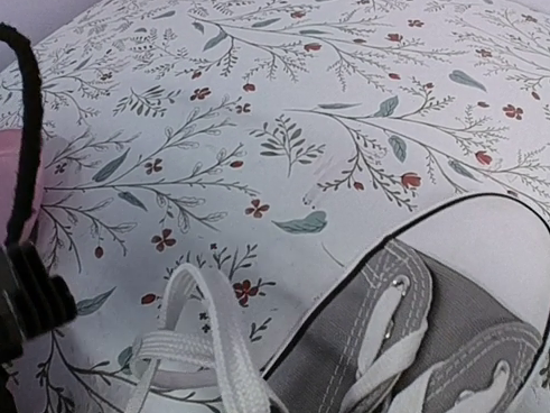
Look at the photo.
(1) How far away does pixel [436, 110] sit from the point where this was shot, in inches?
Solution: 9.4 in.
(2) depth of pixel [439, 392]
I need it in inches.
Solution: 4.5 in.
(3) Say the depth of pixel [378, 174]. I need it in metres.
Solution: 0.212 m.
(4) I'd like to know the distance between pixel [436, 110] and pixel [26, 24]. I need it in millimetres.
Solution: 632 mm.
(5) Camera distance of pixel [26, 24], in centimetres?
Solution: 49.8 cm.
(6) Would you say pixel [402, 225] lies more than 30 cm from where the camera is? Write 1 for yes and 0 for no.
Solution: 0
